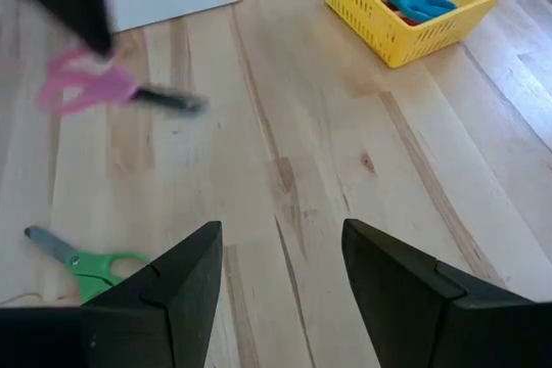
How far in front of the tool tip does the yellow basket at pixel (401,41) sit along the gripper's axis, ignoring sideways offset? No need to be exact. Close to 21 cm.
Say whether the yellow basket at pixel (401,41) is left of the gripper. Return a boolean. false
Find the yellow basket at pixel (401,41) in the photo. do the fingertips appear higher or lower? In the photo, the fingertips appear lower than the yellow basket at pixel (401,41).
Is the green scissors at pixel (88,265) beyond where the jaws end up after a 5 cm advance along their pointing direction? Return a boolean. true
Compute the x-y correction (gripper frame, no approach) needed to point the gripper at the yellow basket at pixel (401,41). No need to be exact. In the end effector's frame, pointing the fingers straight at the yellow basket at pixel (401,41) calls for a shift of 11 cm to the right and 7 cm up.
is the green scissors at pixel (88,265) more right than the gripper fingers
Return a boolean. false
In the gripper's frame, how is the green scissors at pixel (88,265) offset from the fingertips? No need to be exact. Go 13 cm to the left, 8 cm down and 11 cm forward.
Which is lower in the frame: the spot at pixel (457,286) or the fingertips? The spot at pixel (457,286) is lower in the frame.
